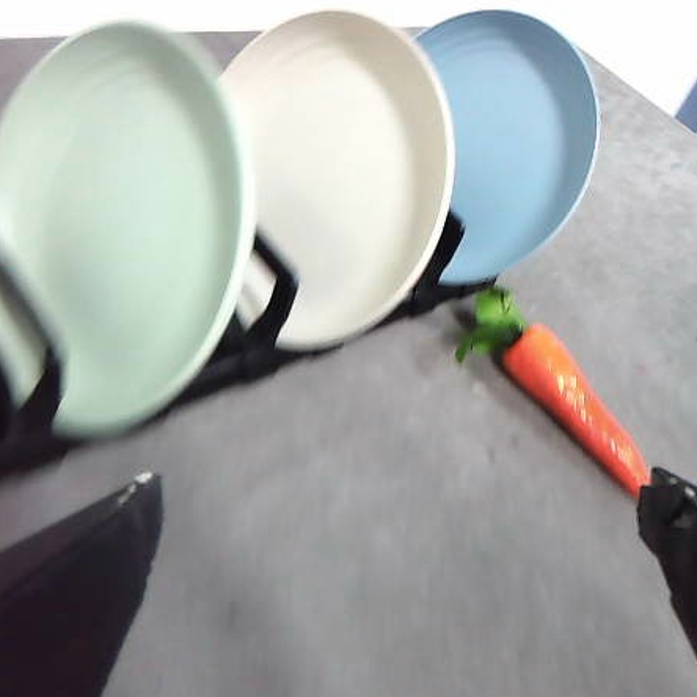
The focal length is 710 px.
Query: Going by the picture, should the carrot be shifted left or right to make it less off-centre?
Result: left
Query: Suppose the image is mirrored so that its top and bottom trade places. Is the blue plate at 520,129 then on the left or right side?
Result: right
